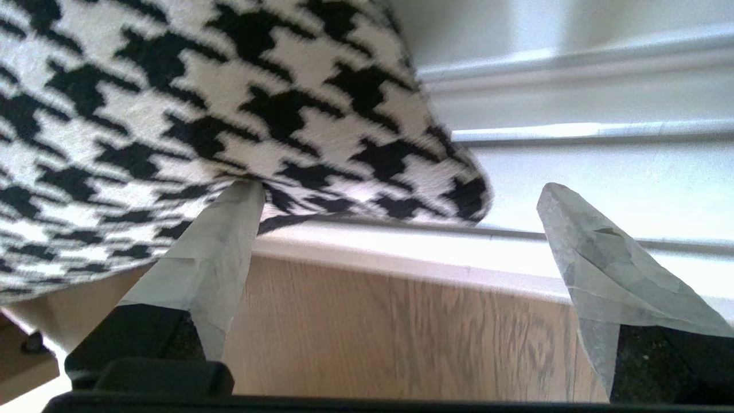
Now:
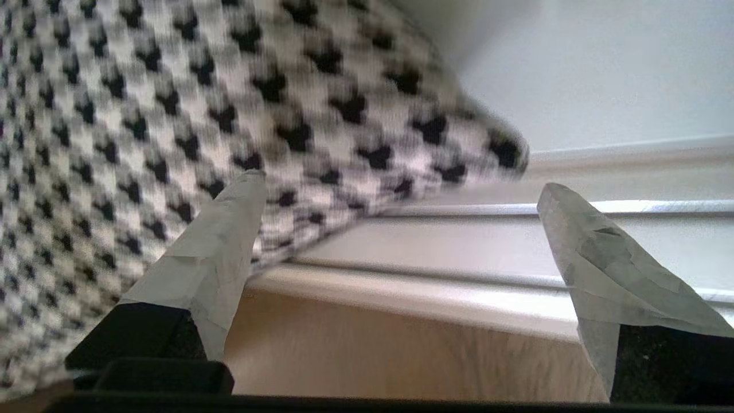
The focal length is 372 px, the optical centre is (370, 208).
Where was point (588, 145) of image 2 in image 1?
[535, 48]
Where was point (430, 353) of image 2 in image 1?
[360, 309]
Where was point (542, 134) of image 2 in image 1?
[481, 34]
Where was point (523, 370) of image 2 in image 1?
[456, 326]
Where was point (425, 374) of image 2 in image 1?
[354, 332]
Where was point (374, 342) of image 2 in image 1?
[301, 300]
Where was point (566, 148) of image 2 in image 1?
[509, 53]
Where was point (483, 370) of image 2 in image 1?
[415, 327]
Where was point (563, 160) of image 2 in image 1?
[505, 70]
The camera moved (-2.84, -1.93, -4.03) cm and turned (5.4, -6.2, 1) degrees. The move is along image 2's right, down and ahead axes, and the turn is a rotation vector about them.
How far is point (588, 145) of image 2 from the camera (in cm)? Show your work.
Same point in image 1: (535, 48)
Lens distortion: small
Corrected for the turn = (535, 48) rotated by (-5.4, 6.2, -1) degrees = (576, 77)
Disparity in y = 77 - 145 = -68 px
Pixels from centre = 77 - 208 = -131 px
Depth = (focal length · move down - pixels from centre · move ahead) / disparity = (372 · (-1.93) - (-131) · (-4.03)) / (-68) = (-717.96 - 527.93) / (-68) = -1245.89 / (-68) = 18.3 cm
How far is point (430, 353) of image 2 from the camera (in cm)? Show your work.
Same point in image 1: (360, 309)
Lens distortion: small
Corrected for the turn = (360, 309) rotated by (-5.4, 6.2, -1) degrees = (403, 348)
Disparity in x = 403 - 430 = -27 px
Pixels from centre = 403 - 370 = 33 px
Depth = (focal length · move right - pixels from centre · move ahead) / disparity = (372 · (-2.84) - 33 · (-4.03)) / (-27) = (-1056.48 - (-132.99)) / (-27) = -923.49 / (-27) = 34.2 cm
